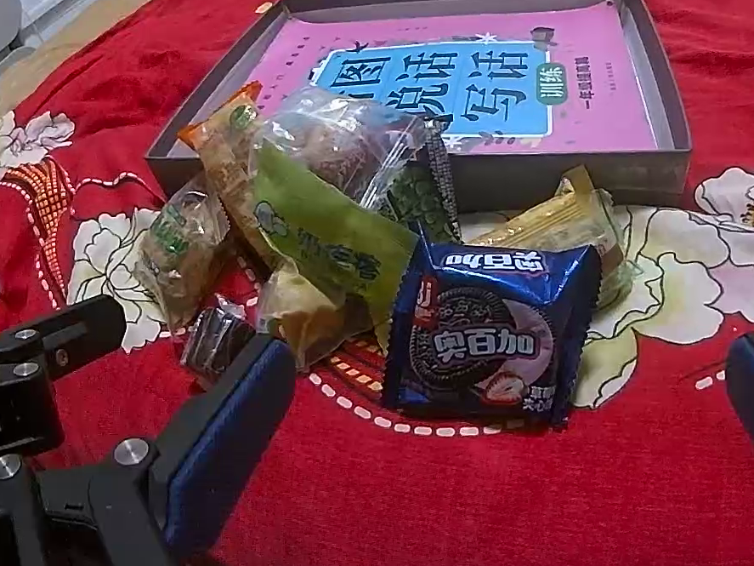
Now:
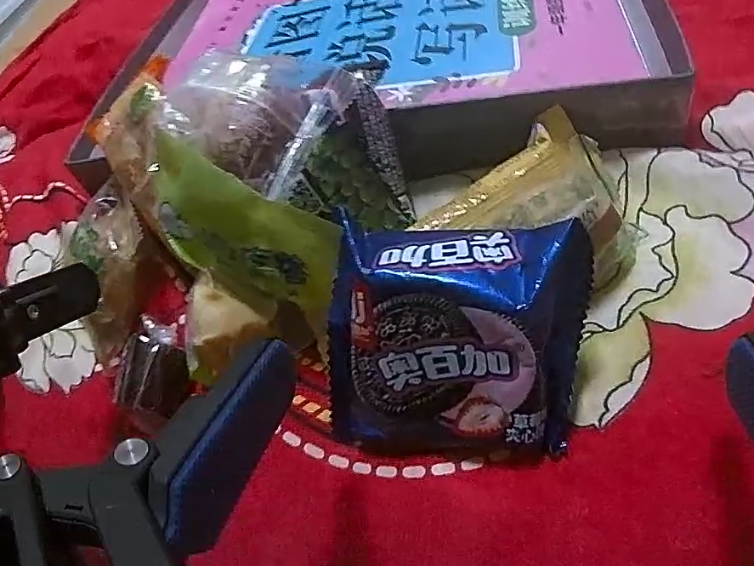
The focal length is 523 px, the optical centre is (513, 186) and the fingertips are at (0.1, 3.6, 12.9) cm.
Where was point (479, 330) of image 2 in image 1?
[515, 318]
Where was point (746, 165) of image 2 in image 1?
[726, 225]
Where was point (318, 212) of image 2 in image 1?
[398, 224]
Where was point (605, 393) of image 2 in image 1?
[600, 383]
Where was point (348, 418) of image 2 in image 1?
[396, 386]
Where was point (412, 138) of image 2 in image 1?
[461, 179]
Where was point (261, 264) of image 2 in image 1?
[341, 260]
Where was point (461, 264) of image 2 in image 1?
[506, 269]
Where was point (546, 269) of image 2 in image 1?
[567, 279]
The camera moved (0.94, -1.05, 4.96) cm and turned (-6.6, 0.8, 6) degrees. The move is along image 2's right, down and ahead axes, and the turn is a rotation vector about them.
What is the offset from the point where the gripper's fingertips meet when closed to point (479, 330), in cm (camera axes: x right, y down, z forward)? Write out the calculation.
Same point in image 1: (515, 318)
Lens distortion: small
Without the rotation = (515, 318) rotated by (6.6, -0.8, -6) degrees = (518, 255)
Disparity in y = 255 − 330 = -75 px
Pixels from centre = 255 − 186 = 69 px
Depth = (focal length × move down − pixels from centre × move ahead) ÷ disparity = (523 × (-1.05) − 69 × 4.96) ÷ (-75) = (-549.15 − 342.24) ÷ (-75) = -891.39 ÷ (-75) = 11.9 cm
Right of the camera = (x − centre x) × depth ÷ focal length = (479 − 513) × 11.9 ÷ 523 = -0.8 cm
Down from the camera = (y − centre y) × depth ÷ focal length = (330 − 186) × 11.9 ÷ 523 = 3.3 cm
Offset = (right, down, depth) − fingertips = (-0.8, 3.3, 11.9) − (0.1, 3.6, 12.9) = (-0.9, -0.3, -1.0) cm
Between the fingers? yes
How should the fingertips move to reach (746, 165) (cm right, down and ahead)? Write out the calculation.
Same point in image 1: (726, 225)
Lens distortion: noticeable, but triangulation still works here
Without the rotation = (726, 225) rotated by (6.6, -0.8, -6) degrees = (717, 143)
Disparity in x = 717 − 746 = -29 px
Pixels from centre = 717 − 513 = 204 px
Depth = (focal length × move right − pixels from centre × move ahead) ÷ disparity = (523 × 0.94 − 204 × 4.96) ÷ (-29) = (491.62 − 1011.84) ÷ (-29) = -520.22 ÷ (-29) = 17.9 cm
Right of the camera ≈ 8.6 cm
Down from the camera ≈ -0.8 cm
Offset = (right, down, depth) − fingertips = (8.6, -0.8, 17.9) − (0.1, 3.6, 12.9) = (8.5, -4.4, 5.0) cm
Between the fingers? no
